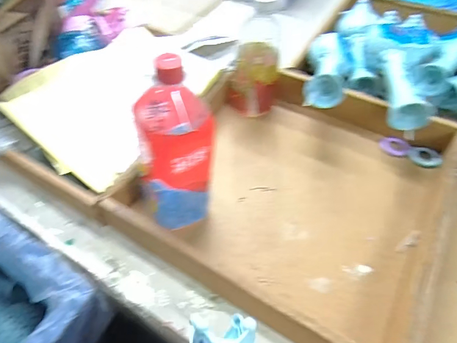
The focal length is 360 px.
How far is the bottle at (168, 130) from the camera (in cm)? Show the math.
Edge pixels: (164, 54), (191, 225)
Actual span: about 19.3 cm
Span in the image = sqrt((191 - 164)^2 + (225 - 54)^2) = 173 px
Depth = focal length * actual span / span in the image = 360 * 19.3 / 173 = 40.2 cm
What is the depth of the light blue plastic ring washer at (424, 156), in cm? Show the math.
Edge pixels: (408, 151), (441, 163)
Actual span: about 5.3 cm
Span in the image = sqrt((441 - 408)^2 + (163 - 151)^2) = 35 px
Depth = focal length * actual span / span in the image = 360 * 5.3 / 35 = 54.5 cm
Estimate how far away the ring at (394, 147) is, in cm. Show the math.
Edge pixels: (379, 142), (408, 151)
Actual span: about 4.7 cm
Span in the image = sqrt((408 - 379)^2 + (151 - 142)^2) = 30 px
Depth = focal length * actual span / span in the image = 360 * 4.7 / 30 = 56.4 cm
